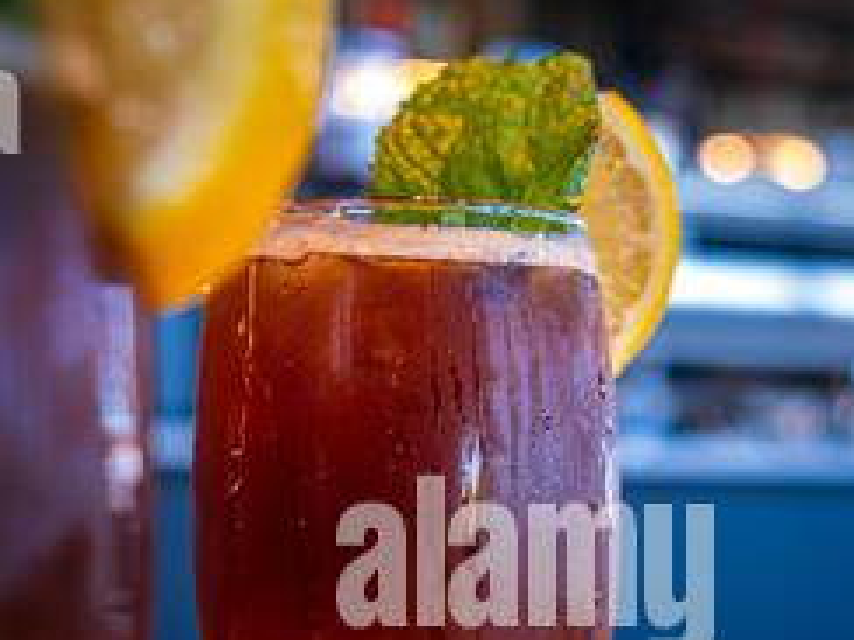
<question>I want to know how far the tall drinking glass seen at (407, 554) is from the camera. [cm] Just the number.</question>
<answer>55.6</answer>
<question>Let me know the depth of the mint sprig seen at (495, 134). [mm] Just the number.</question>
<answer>564</answer>
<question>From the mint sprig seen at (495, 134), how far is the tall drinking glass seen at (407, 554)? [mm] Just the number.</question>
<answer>74</answer>
